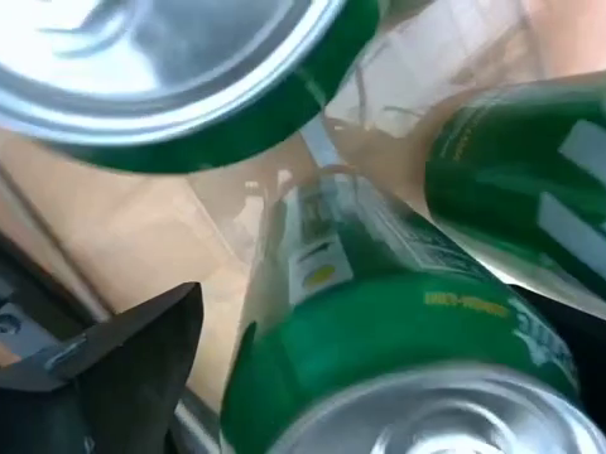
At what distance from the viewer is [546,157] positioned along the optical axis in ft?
0.328

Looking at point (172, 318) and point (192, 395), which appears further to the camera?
point (192, 395)

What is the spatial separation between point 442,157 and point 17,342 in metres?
0.180

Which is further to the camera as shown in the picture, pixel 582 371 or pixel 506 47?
pixel 506 47

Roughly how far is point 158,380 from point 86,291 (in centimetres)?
12.0

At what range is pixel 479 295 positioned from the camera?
63 mm

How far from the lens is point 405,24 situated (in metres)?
0.162

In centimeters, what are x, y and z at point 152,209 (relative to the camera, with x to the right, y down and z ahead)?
(-6.4, -0.7, 17.3)

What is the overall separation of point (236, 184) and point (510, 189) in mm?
106

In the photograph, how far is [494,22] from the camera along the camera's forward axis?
0.163 meters

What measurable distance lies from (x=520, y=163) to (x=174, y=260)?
0.455 feet

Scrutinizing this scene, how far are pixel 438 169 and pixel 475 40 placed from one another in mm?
57

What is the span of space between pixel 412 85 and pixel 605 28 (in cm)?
8.3

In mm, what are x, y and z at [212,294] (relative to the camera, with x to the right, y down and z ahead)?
(-41, 31, 185)

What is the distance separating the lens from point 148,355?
3.06 inches

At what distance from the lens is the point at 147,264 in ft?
0.589

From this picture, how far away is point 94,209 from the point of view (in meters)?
0.172

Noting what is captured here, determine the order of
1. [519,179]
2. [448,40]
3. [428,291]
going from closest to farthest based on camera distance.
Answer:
[428,291], [519,179], [448,40]

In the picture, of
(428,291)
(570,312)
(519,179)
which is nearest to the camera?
(428,291)

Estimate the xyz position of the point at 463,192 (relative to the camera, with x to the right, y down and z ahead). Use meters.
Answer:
(0.053, -0.011, 0.135)

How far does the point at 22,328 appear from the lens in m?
0.157

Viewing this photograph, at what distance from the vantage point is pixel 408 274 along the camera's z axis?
0.065 metres

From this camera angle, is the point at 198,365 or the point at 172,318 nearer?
the point at 172,318
